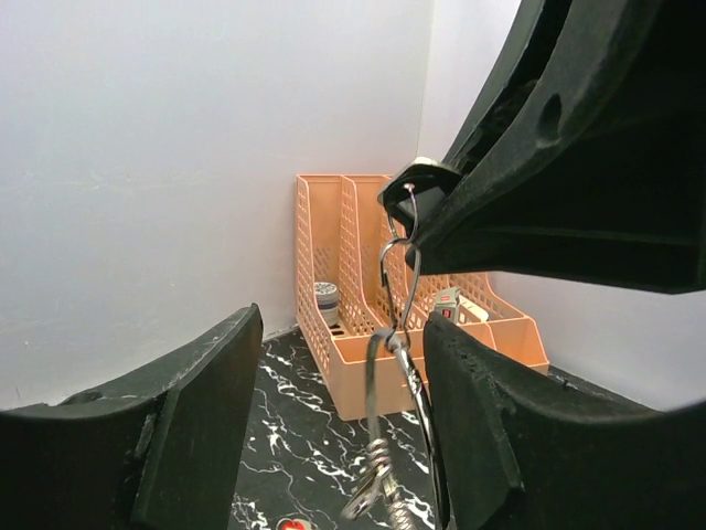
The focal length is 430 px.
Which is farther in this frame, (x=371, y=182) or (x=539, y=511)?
(x=371, y=182)

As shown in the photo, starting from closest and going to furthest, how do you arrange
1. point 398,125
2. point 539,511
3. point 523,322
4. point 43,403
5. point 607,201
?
1. point 539,511
2. point 607,201
3. point 43,403
4. point 523,322
5. point 398,125

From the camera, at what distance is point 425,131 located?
89.2cm

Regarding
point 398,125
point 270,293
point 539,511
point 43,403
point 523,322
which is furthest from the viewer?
point 398,125

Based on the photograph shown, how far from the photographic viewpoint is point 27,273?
523mm

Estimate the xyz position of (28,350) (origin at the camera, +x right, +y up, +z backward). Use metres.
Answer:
(-0.401, -0.104, -0.541)

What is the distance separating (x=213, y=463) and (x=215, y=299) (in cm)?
63.4

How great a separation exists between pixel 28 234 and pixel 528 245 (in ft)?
1.928

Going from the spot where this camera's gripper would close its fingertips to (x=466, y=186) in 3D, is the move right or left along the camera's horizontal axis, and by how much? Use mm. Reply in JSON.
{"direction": "right", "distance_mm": 32}

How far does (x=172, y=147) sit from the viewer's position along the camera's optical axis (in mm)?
605

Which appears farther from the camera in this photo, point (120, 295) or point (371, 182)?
point (371, 182)

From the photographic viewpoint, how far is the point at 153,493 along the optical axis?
0.226 feet

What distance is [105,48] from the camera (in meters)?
0.522

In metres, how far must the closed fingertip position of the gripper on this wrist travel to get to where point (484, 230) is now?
0.059

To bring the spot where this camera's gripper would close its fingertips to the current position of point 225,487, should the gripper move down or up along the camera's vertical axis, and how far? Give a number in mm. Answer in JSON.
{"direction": "down", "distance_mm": 36}

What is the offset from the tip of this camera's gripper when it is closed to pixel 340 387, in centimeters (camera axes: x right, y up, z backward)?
(-0.4, -13.4, -40.9)

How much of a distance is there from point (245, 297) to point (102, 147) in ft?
1.040

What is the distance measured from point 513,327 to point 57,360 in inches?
25.53

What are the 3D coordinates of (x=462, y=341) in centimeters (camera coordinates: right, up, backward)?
(3.0, -1.9, -11.1)

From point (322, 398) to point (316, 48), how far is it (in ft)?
1.818

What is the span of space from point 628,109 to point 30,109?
603 mm

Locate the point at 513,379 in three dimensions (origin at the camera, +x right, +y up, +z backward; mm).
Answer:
(34, -22, -86)

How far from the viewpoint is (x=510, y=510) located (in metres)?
0.073

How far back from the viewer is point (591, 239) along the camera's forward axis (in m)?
0.110

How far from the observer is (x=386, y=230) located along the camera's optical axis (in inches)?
31.69

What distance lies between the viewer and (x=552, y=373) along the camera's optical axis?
27.25 inches

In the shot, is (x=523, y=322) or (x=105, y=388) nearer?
(x=105, y=388)
